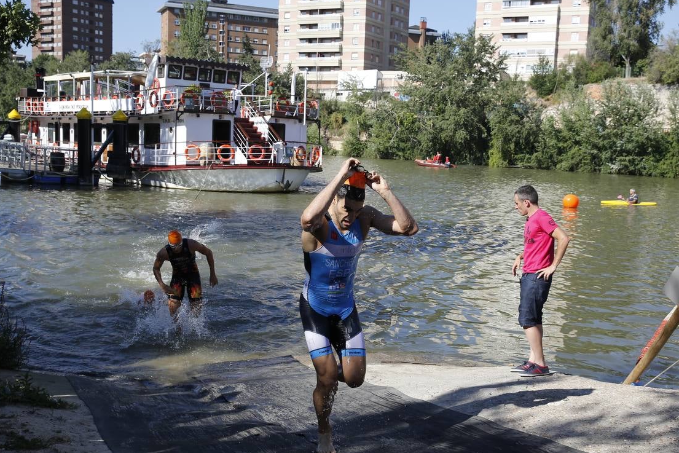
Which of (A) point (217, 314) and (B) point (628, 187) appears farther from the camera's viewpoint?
(B) point (628, 187)

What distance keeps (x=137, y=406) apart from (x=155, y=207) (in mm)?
19755

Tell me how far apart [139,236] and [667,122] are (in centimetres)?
5005

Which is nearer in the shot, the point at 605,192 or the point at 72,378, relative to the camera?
the point at 72,378

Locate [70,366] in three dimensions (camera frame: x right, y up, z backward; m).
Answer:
(-3.26, -1.70, -8.57)

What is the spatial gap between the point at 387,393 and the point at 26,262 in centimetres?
1118

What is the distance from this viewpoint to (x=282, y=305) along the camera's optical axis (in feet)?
39.6

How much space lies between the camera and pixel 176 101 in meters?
29.7

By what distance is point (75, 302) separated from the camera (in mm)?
11959

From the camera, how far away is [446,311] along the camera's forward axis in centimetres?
1184

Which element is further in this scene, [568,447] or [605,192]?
[605,192]

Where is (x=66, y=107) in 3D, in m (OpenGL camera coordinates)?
(-14.26, 6.19, -37.18)

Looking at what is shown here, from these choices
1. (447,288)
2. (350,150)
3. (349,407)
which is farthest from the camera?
(350,150)

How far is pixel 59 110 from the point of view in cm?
3758

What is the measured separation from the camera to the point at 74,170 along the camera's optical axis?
107 ft

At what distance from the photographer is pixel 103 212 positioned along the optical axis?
2343cm

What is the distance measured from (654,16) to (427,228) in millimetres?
56909

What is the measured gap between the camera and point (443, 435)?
5.44 m

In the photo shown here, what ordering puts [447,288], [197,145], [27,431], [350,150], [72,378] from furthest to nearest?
[350,150] > [197,145] > [447,288] > [72,378] > [27,431]

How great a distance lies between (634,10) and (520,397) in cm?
7101

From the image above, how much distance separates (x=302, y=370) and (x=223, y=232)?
12.7m

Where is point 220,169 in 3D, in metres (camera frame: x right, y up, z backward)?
(-5.00, 2.38, -29.75)

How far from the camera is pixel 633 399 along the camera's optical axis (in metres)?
5.96
